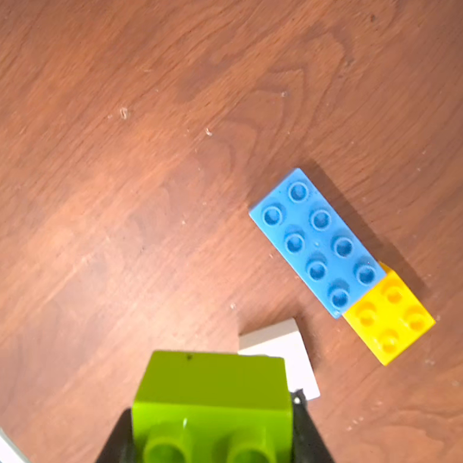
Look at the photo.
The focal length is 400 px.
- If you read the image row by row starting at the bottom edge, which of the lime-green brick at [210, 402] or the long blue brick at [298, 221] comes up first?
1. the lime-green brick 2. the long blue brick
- 1. the lime-green brick
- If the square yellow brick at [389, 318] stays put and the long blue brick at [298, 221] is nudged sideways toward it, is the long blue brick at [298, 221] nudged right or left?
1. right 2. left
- 1. right
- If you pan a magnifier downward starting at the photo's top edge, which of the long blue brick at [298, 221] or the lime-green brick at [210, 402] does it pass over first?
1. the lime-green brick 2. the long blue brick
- 2. the long blue brick
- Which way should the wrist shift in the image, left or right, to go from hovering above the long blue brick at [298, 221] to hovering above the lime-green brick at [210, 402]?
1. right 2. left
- 2. left
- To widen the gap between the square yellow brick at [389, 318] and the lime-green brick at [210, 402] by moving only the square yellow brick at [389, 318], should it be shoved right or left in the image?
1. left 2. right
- 2. right
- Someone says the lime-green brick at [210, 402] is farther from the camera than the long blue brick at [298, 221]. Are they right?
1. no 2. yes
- 1. no
